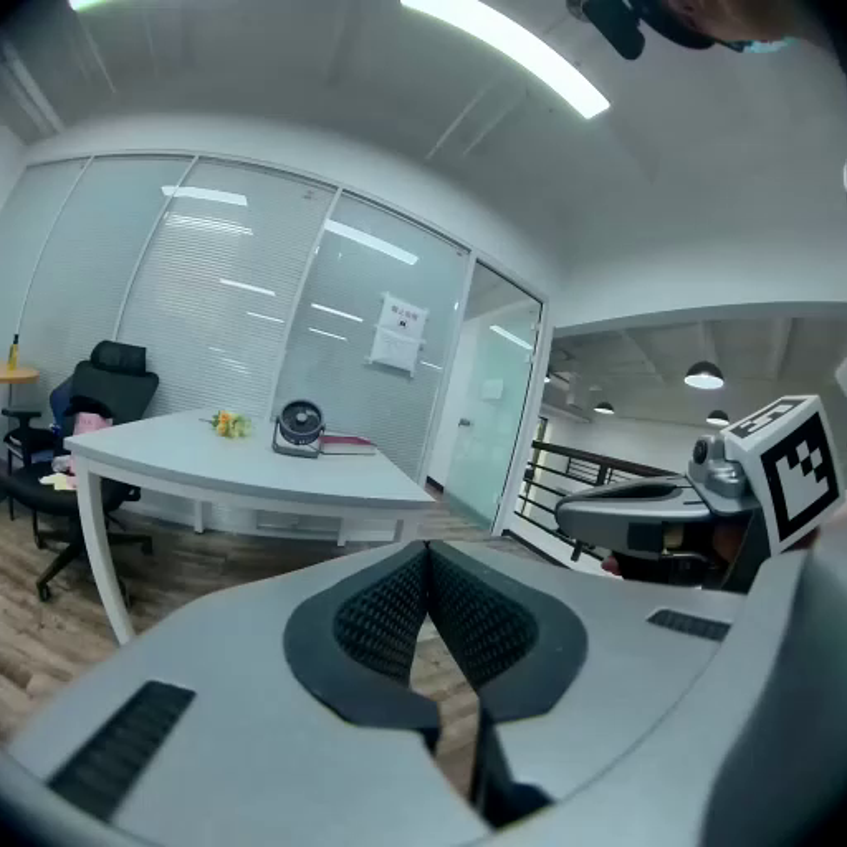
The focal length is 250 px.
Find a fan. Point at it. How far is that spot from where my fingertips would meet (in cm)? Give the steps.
Where the fingertips would meet: at (442, 539), depth ~ 11.0 cm
Fan: at (300, 422), depth ~ 81.2 cm
Ahead = object depth - fingertip depth = 81.2 - 11.0 = 70.2 cm
Right of the fingertips ~ -44.0 cm
Down from the fingertips ~ -6.0 cm
Total distance = sqrt(ahead**2 + right**2 + down**2) = sqrt(70.2**2 + (-44.0)**2 + (-6.0)**2) = 83.1 cm
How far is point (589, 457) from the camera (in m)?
1.960
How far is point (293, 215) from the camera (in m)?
1.235
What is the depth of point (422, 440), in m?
1.877
